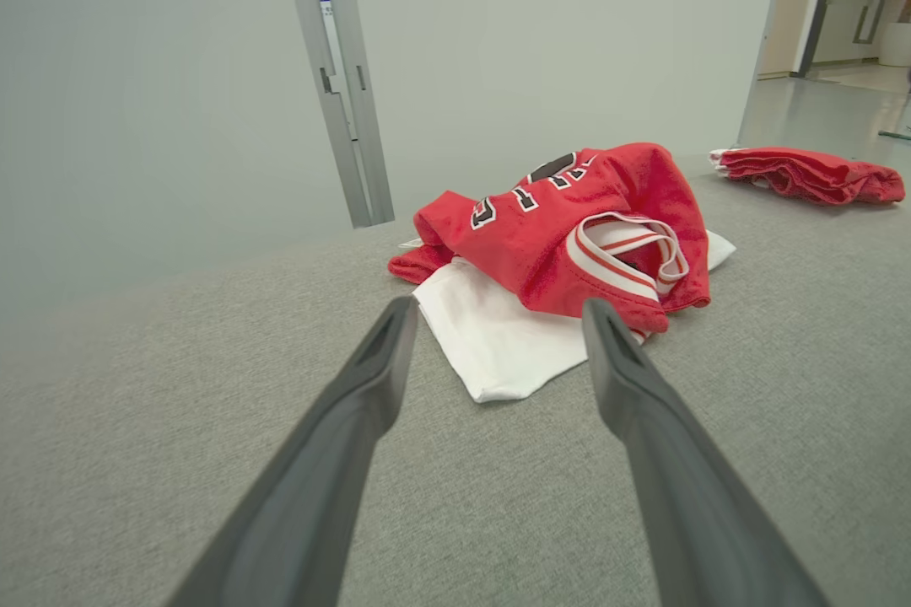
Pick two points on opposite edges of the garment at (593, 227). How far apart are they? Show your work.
Physical span ~ 19.9 cm
Edge pixels: (439, 196), (707, 250)
Span in the image = sqrt((707 - 439)**2 + (250 - 196)**2) = 273 px
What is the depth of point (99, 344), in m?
0.30
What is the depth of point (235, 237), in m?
0.68
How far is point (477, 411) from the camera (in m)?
0.23
